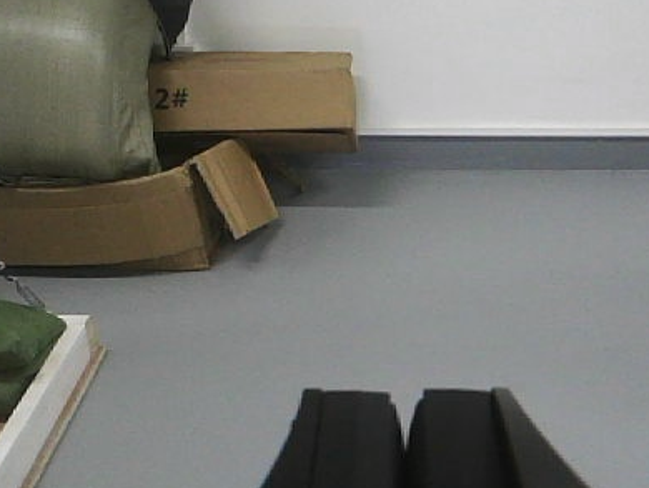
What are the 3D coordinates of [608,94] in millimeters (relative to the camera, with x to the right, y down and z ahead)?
(777, -412, 2203)

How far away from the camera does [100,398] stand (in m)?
1.574

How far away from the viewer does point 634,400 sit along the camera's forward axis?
1.471 m

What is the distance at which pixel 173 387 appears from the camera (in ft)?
5.213

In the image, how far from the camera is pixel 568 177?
2.283 meters

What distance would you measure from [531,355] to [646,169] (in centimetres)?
96.2

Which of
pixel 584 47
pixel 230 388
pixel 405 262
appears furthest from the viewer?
pixel 584 47

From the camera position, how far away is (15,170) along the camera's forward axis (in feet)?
5.860

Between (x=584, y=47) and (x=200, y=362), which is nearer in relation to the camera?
(x=200, y=362)

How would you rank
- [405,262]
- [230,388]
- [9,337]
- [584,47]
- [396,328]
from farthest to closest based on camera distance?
[584,47], [405,262], [396,328], [230,388], [9,337]

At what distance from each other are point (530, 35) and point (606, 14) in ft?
0.664

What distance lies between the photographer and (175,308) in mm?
1818

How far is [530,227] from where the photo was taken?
6.706 ft

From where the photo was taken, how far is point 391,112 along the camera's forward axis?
2308mm

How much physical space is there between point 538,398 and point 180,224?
87.0 centimetres

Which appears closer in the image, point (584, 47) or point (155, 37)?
point (155, 37)

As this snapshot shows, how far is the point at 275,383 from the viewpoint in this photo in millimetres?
1574

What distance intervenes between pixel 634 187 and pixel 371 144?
0.742 m

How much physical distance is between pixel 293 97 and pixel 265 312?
1.798 ft

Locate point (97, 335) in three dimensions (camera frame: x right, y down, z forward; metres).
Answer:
(-0.459, 0.186, 1.749)

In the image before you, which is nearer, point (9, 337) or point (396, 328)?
point (9, 337)

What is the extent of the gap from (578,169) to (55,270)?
140.9 centimetres

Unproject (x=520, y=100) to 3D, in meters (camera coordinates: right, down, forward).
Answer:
(0.541, -0.398, 2.244)
